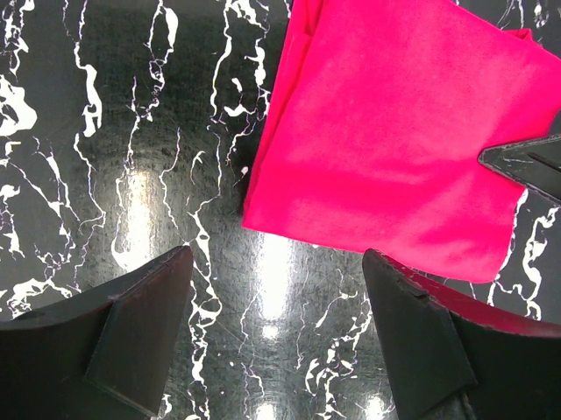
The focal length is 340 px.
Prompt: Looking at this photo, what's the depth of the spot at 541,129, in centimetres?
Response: ~29.1 cm

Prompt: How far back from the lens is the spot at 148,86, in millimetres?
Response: ~260 mm

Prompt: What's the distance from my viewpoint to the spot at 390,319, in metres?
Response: ~0.116 m

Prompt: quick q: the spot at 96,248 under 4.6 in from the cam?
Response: Nope

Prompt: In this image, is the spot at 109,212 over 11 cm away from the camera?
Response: Yep

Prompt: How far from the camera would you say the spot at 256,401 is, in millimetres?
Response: ~320 mm

